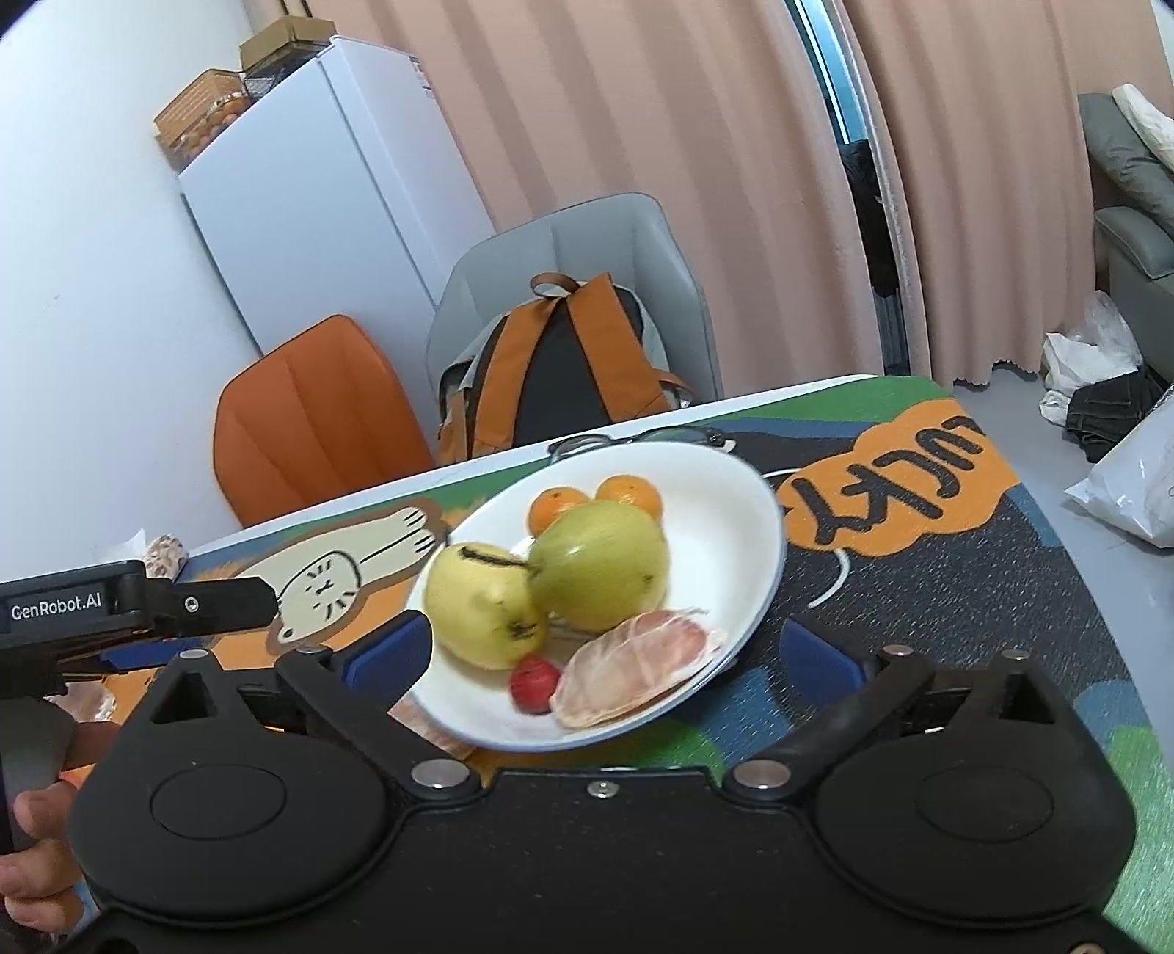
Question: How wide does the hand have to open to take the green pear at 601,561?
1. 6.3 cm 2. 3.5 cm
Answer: 1. 6.3 cm

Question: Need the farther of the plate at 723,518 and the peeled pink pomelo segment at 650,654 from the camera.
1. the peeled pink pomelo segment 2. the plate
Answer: 2. the plate

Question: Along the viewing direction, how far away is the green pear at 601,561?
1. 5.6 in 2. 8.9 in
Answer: 2. 8.9 in

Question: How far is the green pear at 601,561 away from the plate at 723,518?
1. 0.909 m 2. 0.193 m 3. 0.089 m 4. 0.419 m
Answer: 3. 0.089 m

